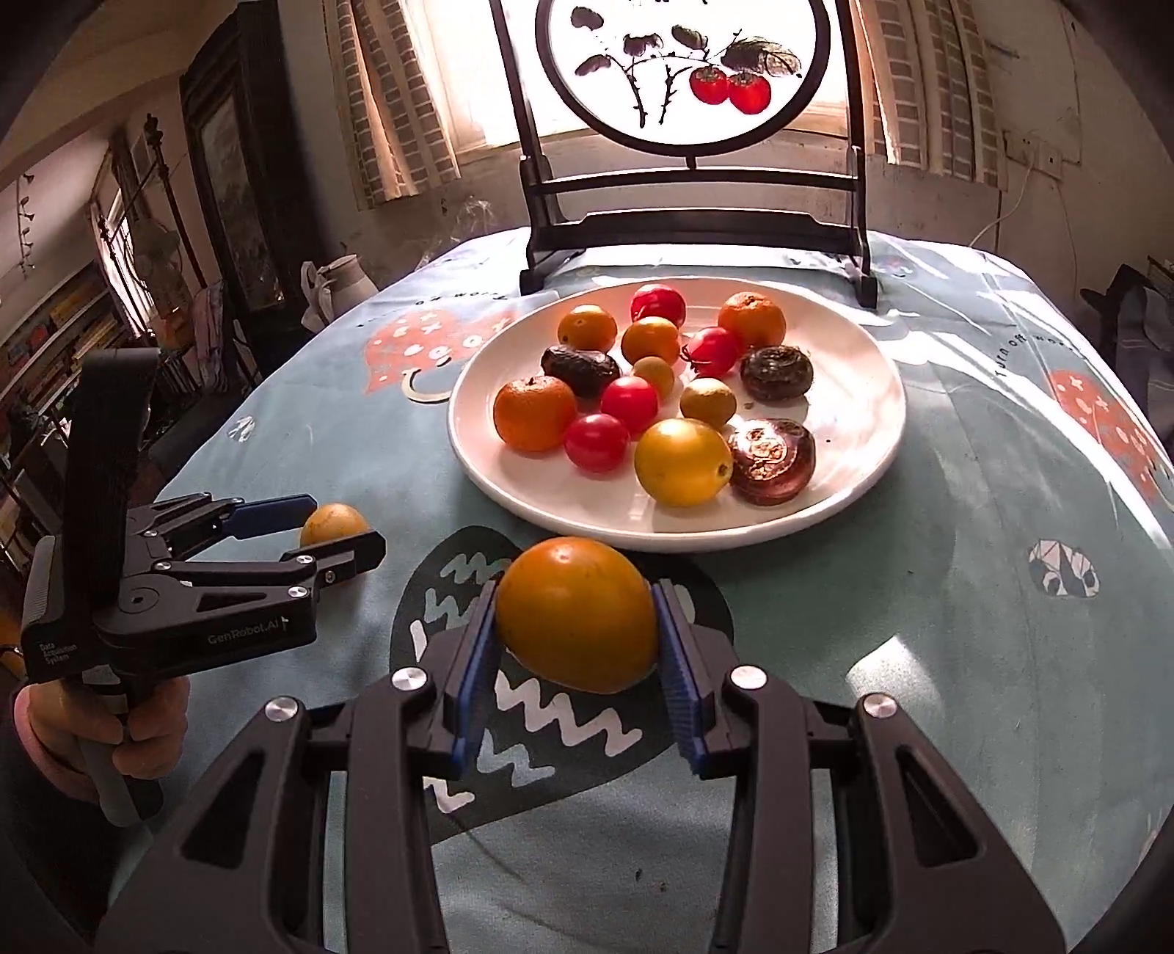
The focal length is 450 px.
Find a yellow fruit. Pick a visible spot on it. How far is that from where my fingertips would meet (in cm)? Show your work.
Where the fingertips would meet: at (585, 603), depth ≈ 12.9 cm
Yellow fruit: at (682, 459), depth ≈ 17.3 cm
Forward = object depth - fingertip depth = 17.3 - 12.9 = 4.4 cm
Right of the fingertips ≈ 3.8 cm
Down from the fingertips ≈ -4.4 cm
Total distance = √(forward² + right² + down²) = √(4.4² + 3.8² + (-4.4)²) = 7.3 cm
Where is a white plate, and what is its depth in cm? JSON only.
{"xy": [853, 409], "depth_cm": 21.7}
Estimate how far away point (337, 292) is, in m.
0.88
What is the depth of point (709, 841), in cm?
10.3
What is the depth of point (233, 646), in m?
0.10
